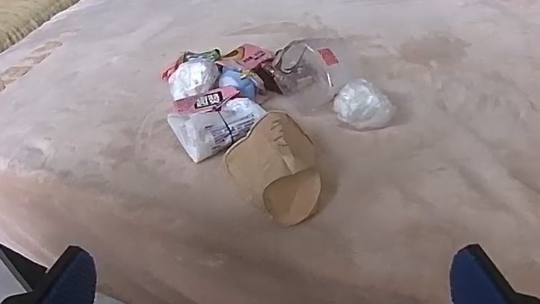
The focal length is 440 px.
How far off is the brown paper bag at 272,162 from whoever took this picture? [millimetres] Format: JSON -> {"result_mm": 317}
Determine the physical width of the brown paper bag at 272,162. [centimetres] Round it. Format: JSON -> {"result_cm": 8}
